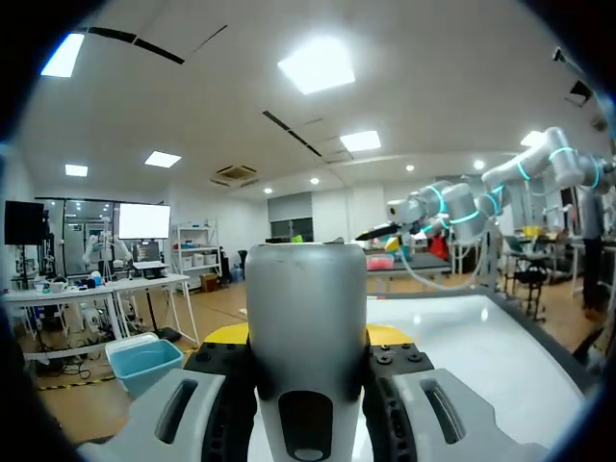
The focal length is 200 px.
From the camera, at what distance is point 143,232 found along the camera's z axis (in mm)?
1548

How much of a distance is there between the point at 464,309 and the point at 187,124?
3.18 metres

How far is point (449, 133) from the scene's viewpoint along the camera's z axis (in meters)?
2.51

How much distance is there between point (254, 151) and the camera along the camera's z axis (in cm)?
323.6

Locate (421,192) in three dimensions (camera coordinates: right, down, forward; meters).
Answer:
(0.337, -0.141, 0.562)

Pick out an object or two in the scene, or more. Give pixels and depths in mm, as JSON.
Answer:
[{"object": "inspection probe", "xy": [306, 288], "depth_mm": 72}]

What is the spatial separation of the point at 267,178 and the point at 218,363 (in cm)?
492.1

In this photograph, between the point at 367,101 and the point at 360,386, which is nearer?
the point at 360,386

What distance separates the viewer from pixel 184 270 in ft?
12.70

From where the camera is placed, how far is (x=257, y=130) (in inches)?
101.03

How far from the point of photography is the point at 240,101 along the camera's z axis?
6.124 feet

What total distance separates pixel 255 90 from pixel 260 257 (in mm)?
2392

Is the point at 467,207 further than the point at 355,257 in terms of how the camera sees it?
Yes

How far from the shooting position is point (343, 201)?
5490mm

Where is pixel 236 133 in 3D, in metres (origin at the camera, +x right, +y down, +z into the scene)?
(-1.118, -1.534, 2.548)

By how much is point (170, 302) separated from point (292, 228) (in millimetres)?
4356

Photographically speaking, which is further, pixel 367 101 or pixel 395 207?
pixel 367 101

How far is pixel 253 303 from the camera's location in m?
0.08
